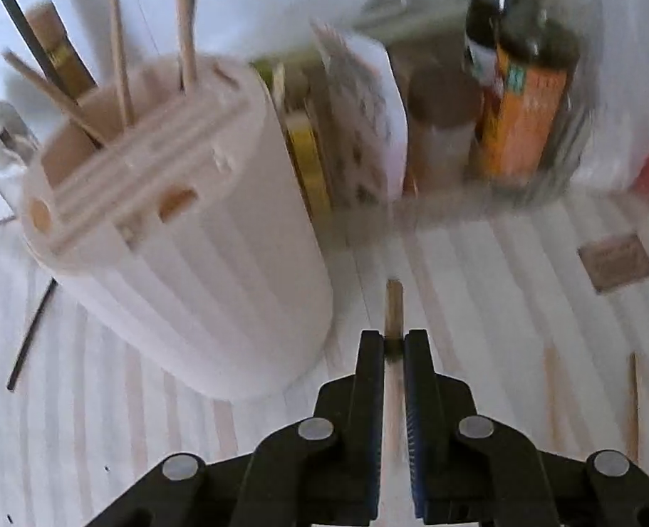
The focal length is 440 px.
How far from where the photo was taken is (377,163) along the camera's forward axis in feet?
0.993

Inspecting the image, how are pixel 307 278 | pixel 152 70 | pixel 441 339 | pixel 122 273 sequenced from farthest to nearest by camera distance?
pixel 441 339 > pixel 307 278 > pixel 152 70 > pixel 122 273

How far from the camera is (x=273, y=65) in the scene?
0.965 ft

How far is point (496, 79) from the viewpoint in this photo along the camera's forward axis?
271 millimetres

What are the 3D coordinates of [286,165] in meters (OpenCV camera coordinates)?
(-0.019, -0.047, 0.209)

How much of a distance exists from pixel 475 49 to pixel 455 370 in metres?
0.249

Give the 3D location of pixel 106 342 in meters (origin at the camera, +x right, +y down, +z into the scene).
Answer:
(-0.194, 0.072, 0.346)

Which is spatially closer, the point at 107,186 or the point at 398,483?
the point at 107,186

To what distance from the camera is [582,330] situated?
297 millimetres

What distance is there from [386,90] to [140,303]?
0.168m

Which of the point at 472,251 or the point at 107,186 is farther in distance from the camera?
the point at 472,251

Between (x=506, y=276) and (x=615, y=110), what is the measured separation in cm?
16.0

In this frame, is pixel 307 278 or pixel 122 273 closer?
pixel 122 273

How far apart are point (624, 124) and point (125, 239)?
34.0cm

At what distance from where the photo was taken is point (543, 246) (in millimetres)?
335

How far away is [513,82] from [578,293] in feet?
0.586

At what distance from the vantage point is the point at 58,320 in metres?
0.362

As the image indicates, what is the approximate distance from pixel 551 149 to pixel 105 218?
1.047 ft

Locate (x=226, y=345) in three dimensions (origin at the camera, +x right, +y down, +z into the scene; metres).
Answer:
(-0.053, 0.044, 0.228)

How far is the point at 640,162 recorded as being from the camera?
0.948ft

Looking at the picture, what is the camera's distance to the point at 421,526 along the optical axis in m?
0.250

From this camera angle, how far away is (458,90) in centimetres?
28.3

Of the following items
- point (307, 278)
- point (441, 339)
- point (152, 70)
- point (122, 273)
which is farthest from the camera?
point (441, 339)
